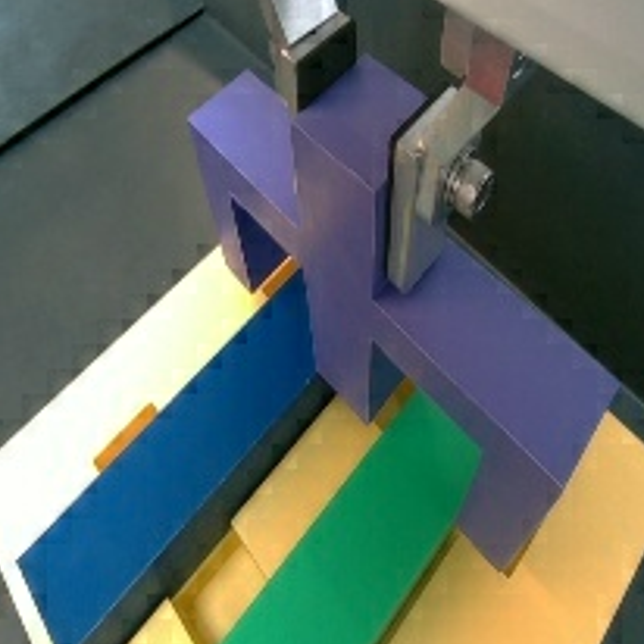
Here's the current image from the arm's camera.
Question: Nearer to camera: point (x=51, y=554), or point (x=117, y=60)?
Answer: point (x=51, y=554)

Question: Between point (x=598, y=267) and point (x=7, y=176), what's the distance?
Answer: 43.1 cm

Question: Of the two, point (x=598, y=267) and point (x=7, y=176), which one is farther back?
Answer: point (x=7, y=176)

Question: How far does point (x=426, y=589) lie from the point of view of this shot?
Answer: 19.8 cm

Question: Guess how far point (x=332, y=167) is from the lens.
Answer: 13.2 cm

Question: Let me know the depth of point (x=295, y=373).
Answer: 21.2 cm

